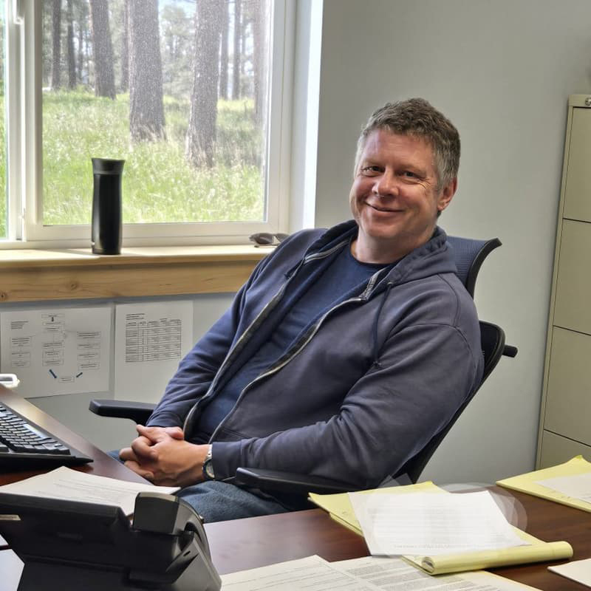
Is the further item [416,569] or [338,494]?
[338,494]

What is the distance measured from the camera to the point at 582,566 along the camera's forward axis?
1.13 m

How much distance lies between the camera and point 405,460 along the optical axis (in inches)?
67.6

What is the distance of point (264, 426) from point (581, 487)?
26.0 inches

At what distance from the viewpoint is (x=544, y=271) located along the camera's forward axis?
3.38 metres

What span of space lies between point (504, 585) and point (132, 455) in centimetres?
96

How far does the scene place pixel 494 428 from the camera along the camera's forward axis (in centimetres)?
340

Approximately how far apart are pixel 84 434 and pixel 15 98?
1001 millimetres

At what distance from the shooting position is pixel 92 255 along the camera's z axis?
8.41 ft

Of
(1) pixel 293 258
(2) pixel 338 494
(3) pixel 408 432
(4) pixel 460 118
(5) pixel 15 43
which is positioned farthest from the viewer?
(4) pixel 460 118

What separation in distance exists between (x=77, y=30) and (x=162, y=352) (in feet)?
3.25

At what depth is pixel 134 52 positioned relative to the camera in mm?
2699

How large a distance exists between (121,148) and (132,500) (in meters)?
1.68

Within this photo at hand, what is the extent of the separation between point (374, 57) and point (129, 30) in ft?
2.59

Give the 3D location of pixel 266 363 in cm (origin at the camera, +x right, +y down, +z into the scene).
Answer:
(-7, 15, 197)

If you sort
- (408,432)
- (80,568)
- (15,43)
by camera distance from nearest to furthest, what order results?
(80,568)
(408,432)
(15,43)

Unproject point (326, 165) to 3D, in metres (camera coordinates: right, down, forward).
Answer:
(0.10, -0.42, 2.86)

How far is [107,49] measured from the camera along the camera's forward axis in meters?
2.65

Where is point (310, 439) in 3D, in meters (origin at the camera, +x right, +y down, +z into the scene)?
(0.03, 0.28, 1.69)

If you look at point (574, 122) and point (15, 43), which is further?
point (574, 122)

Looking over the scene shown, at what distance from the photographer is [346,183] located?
2.91 m

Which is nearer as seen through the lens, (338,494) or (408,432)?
(338,494)

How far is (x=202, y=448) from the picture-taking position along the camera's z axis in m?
1.76
